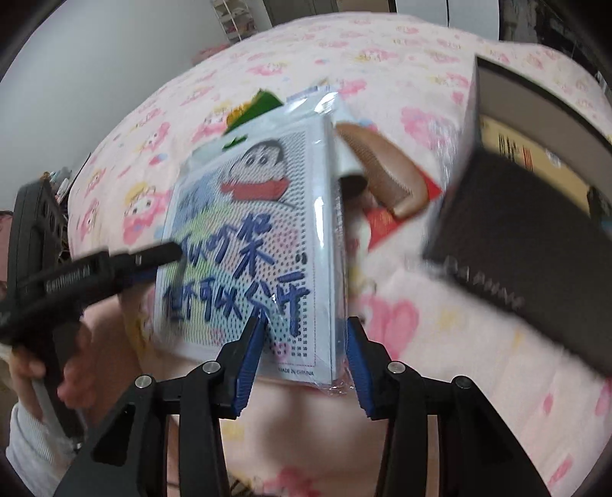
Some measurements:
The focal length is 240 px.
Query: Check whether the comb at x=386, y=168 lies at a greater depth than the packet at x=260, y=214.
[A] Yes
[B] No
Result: [A] Yes
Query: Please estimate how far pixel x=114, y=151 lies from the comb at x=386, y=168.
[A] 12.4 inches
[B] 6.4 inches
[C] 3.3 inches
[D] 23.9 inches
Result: [D] 23.9 inches
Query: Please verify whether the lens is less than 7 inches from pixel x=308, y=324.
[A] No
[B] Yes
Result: [B] Yes
